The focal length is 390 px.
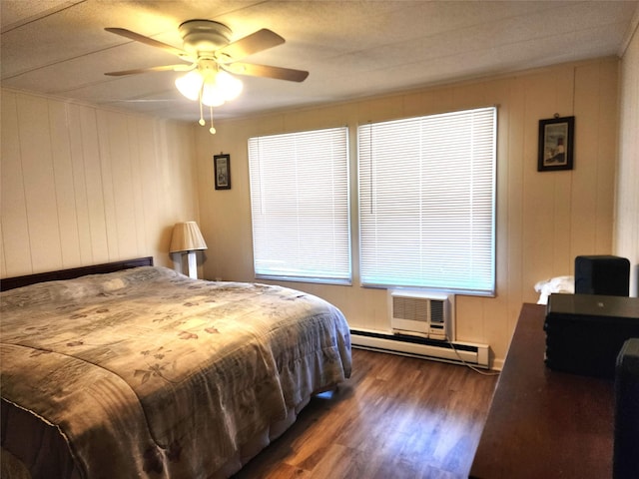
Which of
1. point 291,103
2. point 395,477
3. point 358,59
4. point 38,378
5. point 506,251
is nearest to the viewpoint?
point 38,378

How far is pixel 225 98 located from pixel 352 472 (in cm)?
207

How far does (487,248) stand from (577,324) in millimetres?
1985

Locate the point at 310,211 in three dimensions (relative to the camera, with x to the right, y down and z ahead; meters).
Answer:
(-0.09, -0.28, 3.85)

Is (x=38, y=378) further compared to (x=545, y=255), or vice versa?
(x=545, y=255)

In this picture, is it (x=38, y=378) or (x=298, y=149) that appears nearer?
(x=38, y=378)

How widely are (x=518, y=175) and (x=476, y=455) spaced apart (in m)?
2.57

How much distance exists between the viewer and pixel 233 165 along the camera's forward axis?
4.23 meters

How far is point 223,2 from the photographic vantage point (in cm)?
176

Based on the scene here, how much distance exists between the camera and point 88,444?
1.30 m

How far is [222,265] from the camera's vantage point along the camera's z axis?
446 cm

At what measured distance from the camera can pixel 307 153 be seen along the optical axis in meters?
3.79

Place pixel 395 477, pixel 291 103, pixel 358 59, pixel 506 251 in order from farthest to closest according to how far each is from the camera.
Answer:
pixel 291 103
pixel 506 251
pixel 358 59
pixel 395 477

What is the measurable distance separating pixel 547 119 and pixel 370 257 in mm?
1757

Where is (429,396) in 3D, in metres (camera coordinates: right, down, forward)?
(0.78, 1.12, 2.77)

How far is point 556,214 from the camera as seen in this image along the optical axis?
2865mm

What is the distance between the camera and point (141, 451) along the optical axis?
1444mm

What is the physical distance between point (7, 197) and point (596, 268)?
373 centimetres

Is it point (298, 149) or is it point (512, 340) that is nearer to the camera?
point (512, 340)

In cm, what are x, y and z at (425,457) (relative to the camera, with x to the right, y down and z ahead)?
(57, 118, 211)

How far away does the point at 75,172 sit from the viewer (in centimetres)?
328

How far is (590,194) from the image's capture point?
275 centimetres

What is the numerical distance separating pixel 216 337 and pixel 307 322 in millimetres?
682
